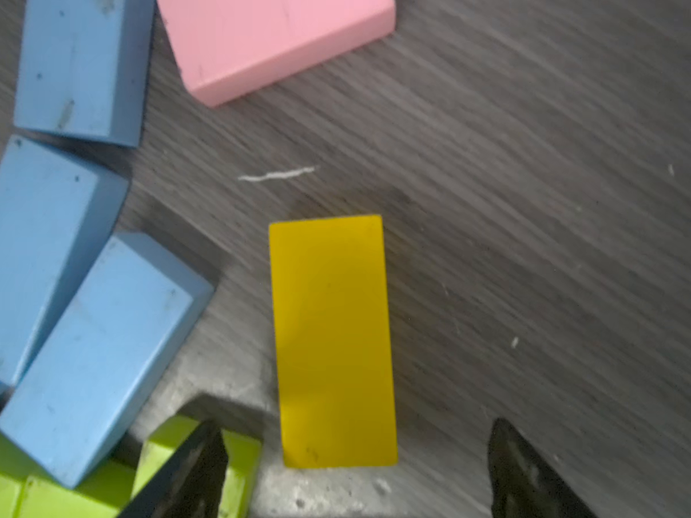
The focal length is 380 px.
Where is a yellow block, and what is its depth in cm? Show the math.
Location: (329, 289)
Edge pixels: (275, 347), (389, 339)
Apparent size = √((389 − 275)² + (347 − 339)²) = 114 px
Physical size ≈ 2.7 cm
Depth = focal length × physical size / apparent size = 380 × 2.7 / 114 = 9.0 cm
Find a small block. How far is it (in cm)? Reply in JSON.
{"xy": [291, 1], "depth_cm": 10.1}
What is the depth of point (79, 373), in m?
0.105
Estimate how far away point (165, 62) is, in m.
0.119
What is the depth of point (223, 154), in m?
0.117
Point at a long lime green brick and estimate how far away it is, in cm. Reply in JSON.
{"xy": [245, 449], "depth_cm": 10.9}
